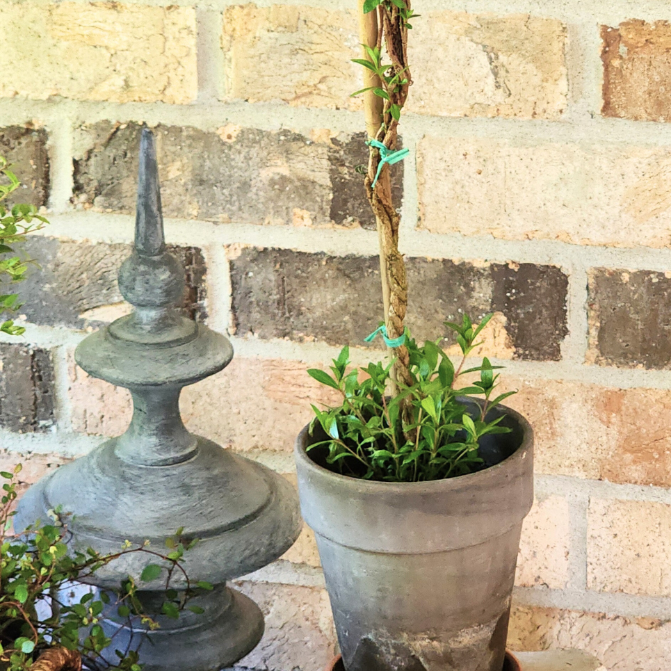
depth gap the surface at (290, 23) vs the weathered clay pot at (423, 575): 19.1 cm
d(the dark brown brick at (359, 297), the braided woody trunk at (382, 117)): 21.0 cm
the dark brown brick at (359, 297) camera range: 113.5 cm
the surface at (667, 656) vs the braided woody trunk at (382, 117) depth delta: 17.0 cm
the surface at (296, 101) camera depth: 112.2 cm
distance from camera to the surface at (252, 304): 115.0 cm
